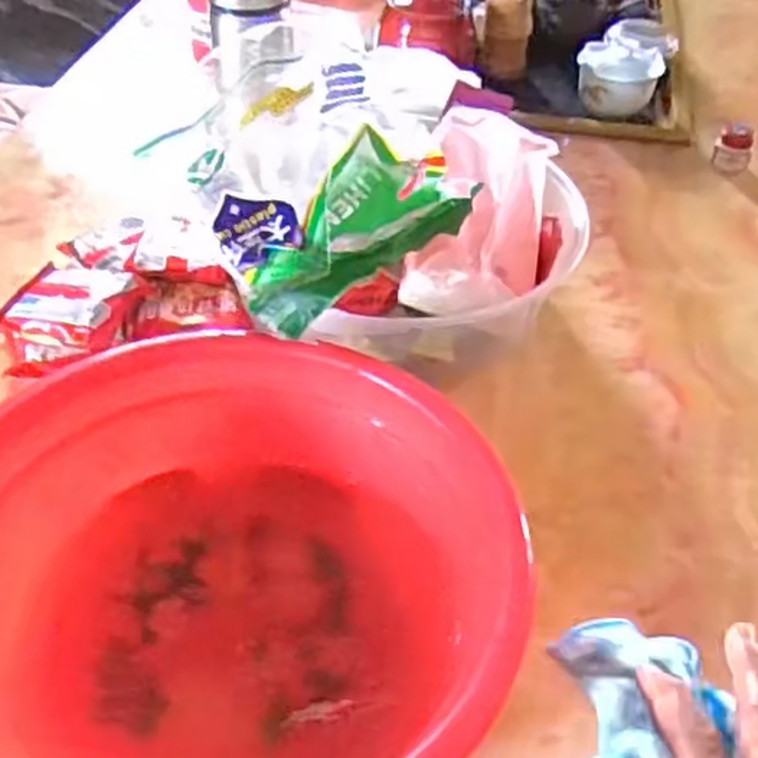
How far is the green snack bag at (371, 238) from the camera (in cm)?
59.9
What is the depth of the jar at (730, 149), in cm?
91.0
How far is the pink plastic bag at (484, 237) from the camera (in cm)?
67.1
